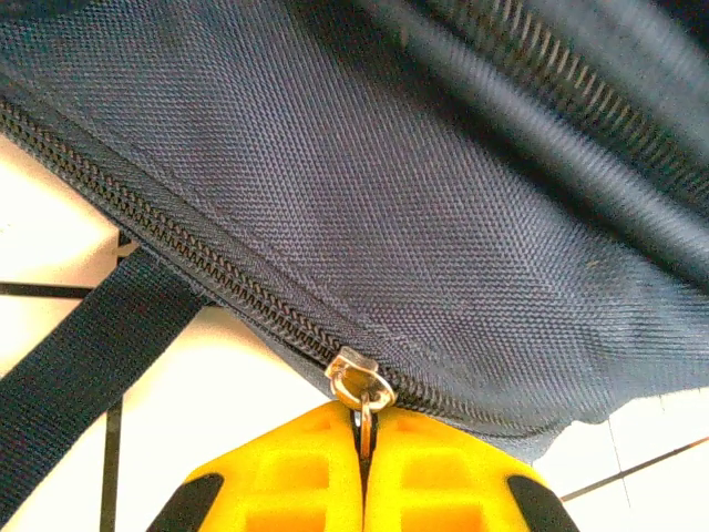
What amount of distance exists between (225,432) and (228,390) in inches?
0.52

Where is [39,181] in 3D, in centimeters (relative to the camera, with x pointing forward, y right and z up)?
(13.0, -9.4, 2.6)

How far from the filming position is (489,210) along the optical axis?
0.089m

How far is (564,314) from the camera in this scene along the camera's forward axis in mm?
87

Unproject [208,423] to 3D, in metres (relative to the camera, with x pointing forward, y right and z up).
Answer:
(0.139, -0.046, -0.050)

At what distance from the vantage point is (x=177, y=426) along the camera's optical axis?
0.134 metres

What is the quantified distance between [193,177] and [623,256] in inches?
3.64

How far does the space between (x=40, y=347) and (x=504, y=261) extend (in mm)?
120

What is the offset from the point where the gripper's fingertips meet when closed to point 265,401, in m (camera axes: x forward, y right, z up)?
(0.059, -0.032, -0.012)

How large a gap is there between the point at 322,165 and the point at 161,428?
0.094 meters

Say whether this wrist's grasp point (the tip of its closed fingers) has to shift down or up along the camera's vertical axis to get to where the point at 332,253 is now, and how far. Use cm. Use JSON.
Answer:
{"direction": "up", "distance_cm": 3.7}

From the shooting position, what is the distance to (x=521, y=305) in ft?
0.289

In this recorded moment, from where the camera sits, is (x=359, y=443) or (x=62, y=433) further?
(x=62, y=433)

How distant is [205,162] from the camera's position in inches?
3.77

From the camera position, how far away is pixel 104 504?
0.117 m

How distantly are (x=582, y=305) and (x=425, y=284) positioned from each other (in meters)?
0.031

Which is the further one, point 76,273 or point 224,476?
point 76,273

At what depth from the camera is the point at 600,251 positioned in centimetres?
9.0

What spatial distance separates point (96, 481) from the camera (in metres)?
0.118

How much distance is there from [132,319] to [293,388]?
0.198 feet

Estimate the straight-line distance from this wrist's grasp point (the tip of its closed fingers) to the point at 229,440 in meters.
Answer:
0.067

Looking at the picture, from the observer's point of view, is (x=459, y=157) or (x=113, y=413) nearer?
(x=459, y=157)

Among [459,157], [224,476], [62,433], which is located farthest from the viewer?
[62,433]

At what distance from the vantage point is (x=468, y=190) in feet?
0.294

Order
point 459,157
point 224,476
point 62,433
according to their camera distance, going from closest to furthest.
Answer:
1. point 224,476
2. point 459,157
3. point 62,433

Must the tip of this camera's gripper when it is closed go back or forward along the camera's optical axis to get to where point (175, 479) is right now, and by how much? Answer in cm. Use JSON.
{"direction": "forward", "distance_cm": 3.5}

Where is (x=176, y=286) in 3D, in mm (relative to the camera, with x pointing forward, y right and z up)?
(138, -55, -6)
